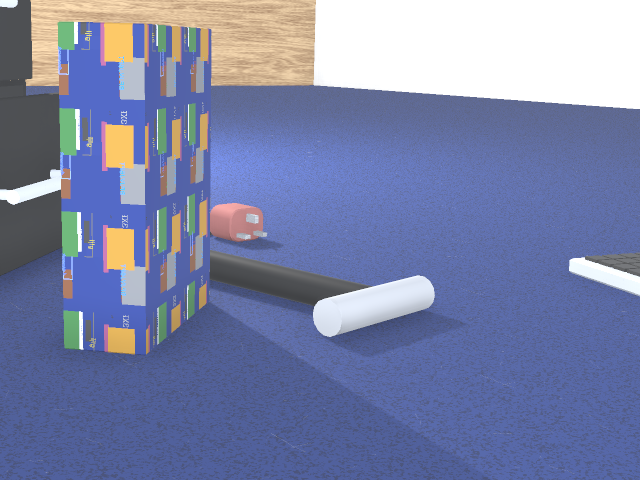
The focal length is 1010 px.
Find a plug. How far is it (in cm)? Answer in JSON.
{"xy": [236, 222], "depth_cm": 102.4}
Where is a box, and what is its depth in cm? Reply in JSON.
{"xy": [133, 181], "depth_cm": 62.8}
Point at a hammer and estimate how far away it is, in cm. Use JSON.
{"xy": [316, 287], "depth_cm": 76.5}
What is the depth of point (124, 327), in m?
0.65
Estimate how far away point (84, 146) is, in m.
0.63
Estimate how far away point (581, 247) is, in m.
1.05
